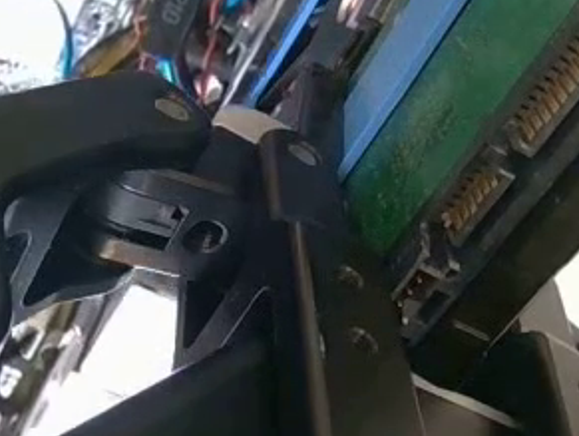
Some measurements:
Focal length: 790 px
distance camera the surface at (273,387)
[centimetres] Use a full sentence.
Relative to the camera, the surface at (273,387) sits at a depth of 8.3 cm.

Now find how far the surface at (562,100) is from the surface at (78,279). [centimetres] Use a full sentence.
The direct distance between the surface at (78,279) and the surface at (562,100) works out to 6.5 cm.

what depth is the surface at (444,269) at
[centimetres] Use a full sentence.
The range from the camera to the surface at (444,269) is 10.6 cm.

From the camera, how far is the surface at (0,54)? [centimetres] Use a full sentence.
From the viewpoint of this photo, the surface at (0,54) is 35.7 cm away.

Give me the range from the camera to the surface at (78,279). [centimetres] Use a full sentence.
From where the picture was taken, the surface at (78,279) is about 10.2 cm away.

What is the distance between the camera and the surface at (303,307)? [centimetres] Use a full sentence.
The surface at (303,307) lies at roughly 8.5 cm from the camera.

